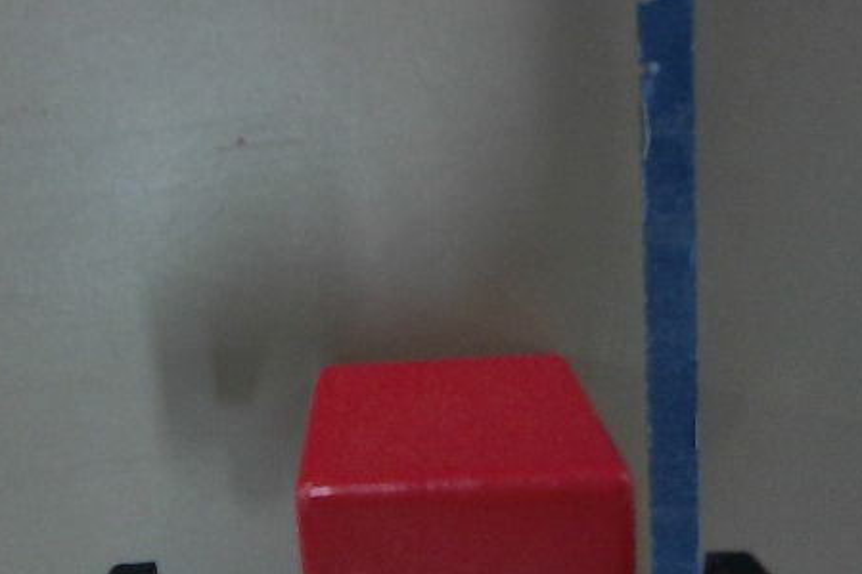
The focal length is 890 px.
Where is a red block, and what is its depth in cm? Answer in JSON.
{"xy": [466, 553], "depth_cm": 12.9}
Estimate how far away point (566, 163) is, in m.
0.166
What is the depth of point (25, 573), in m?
0.191
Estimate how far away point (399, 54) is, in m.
0.162
